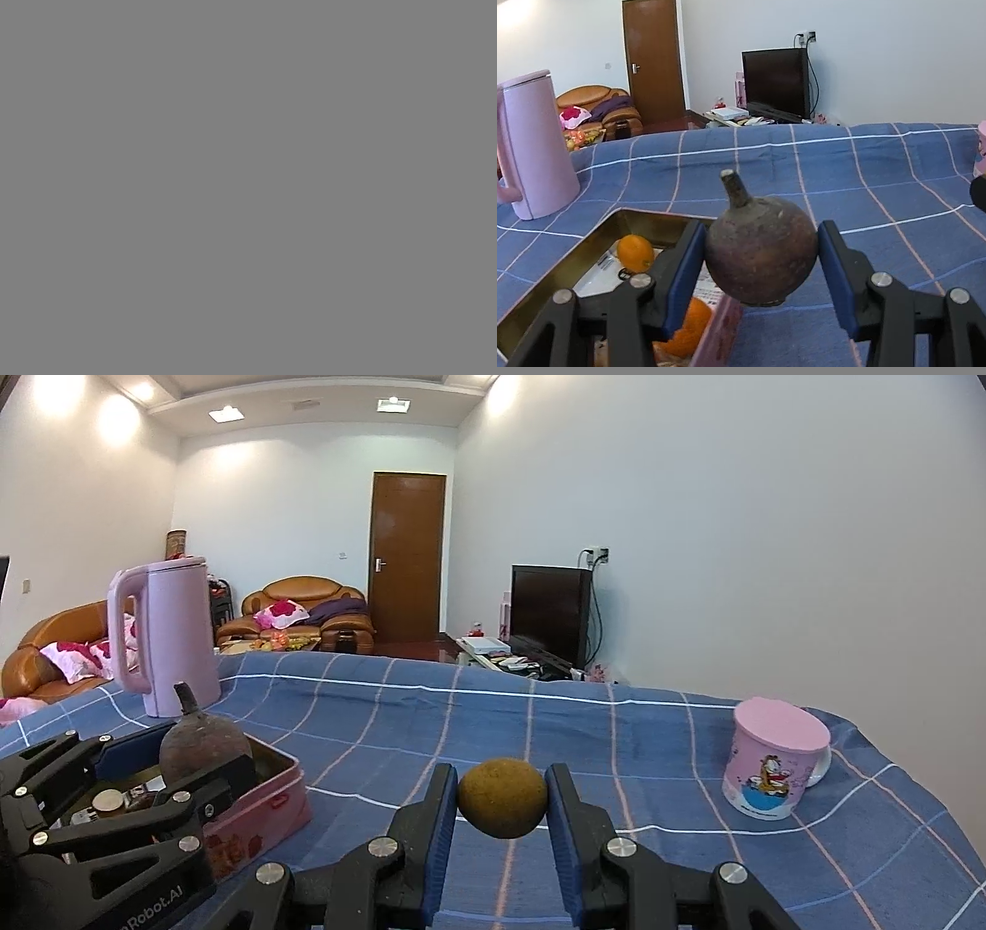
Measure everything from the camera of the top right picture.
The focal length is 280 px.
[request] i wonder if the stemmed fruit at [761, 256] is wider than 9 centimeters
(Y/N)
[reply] N
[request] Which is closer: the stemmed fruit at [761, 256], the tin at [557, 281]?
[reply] stemmed fruit
